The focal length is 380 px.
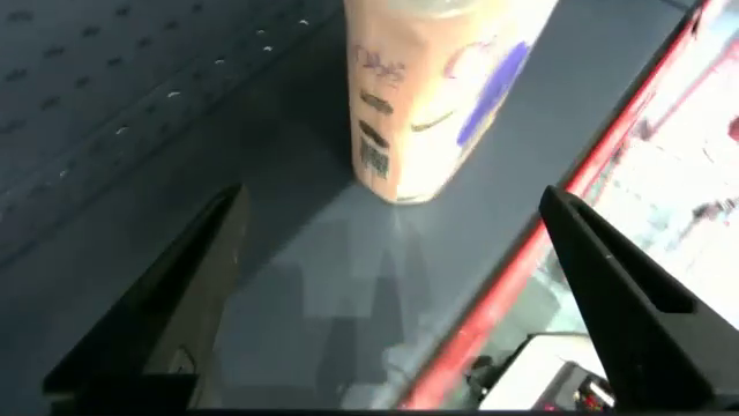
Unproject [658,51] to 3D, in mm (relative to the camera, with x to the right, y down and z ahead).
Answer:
(296, -166, 377)

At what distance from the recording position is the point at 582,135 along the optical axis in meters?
0.337

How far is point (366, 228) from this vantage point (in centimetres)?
30.5

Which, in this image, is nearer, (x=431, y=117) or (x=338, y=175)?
(x=431, y=117)

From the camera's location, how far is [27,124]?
259 mm

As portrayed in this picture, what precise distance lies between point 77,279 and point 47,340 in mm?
46

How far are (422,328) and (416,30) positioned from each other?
0.202 metres

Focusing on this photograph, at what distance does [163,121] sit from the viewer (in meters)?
0.332

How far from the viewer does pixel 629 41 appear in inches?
14.61

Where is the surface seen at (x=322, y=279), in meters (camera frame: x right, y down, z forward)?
(-0.033, 0.049, 0.289)

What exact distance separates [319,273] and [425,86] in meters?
0.167

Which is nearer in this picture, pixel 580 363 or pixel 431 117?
pixel 431 117

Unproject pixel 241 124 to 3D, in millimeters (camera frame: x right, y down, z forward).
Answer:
(-114, -83, 347)

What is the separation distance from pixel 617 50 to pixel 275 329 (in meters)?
0.407

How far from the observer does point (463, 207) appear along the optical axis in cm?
31.0

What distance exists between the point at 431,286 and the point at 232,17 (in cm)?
28.0

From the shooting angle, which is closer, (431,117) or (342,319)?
(431,117)

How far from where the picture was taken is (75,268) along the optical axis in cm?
29.8

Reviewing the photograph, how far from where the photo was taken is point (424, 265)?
0.291m

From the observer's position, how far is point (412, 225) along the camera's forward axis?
30.4 centimetres

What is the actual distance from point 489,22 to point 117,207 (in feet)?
1.044
